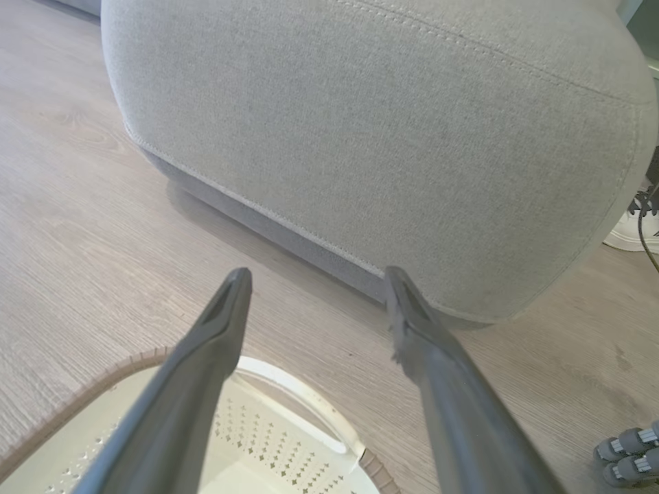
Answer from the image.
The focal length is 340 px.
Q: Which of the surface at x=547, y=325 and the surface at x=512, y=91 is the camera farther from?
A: the surface at x=547, y=325
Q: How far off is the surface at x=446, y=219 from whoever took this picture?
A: ~0.274 m
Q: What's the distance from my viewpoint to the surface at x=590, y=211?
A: ~0.242 m
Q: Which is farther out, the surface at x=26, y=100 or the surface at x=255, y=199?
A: the surface at x=26, y=100
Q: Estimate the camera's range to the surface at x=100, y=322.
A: ~0.391 m
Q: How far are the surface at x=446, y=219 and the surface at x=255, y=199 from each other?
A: ~0.210 m
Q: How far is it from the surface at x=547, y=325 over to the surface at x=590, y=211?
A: ~0.332 m
